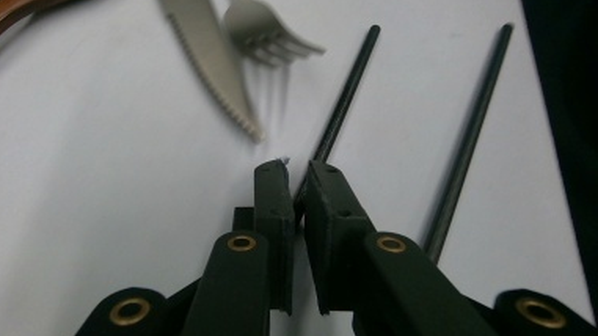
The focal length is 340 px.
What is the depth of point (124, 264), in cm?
11.2
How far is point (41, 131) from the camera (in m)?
0.129
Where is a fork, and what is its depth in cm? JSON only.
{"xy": [266, 41], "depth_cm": 14.0}
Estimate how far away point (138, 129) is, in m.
0.129
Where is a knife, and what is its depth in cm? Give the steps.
Position in the image: (200, 32)
Edges: (193, 66), (231, 49)
Apparent size = √((231 − 193)² + (66 − 49)²) = 42 px
True size ≈ 1.7 cm
Distance = focal length × true size / apparent size = 340 × 1.7 / 42 = 13.8 cm
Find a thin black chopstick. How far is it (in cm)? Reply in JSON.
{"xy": [441, 219], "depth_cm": 11.7}
